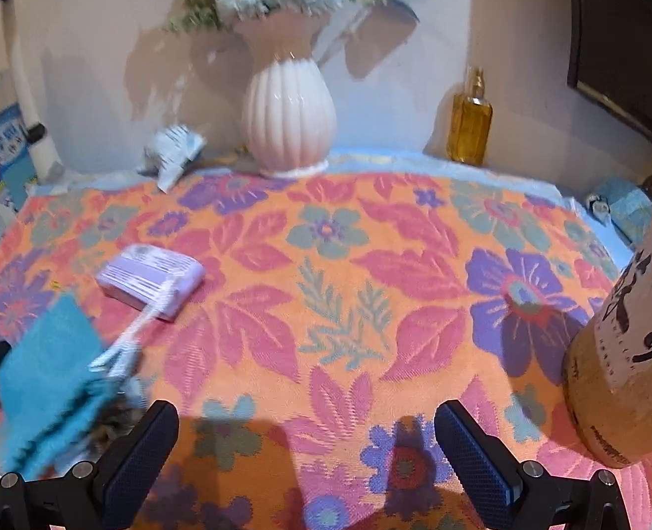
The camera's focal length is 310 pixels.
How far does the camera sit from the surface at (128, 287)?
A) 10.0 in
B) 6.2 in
B)
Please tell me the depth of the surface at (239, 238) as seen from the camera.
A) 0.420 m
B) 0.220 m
B)
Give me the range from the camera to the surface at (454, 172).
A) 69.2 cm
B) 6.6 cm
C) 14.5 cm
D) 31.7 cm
D)
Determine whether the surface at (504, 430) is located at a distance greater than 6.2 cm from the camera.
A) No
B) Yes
B)
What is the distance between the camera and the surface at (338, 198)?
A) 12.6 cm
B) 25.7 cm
B)
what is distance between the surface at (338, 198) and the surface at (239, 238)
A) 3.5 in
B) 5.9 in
A)
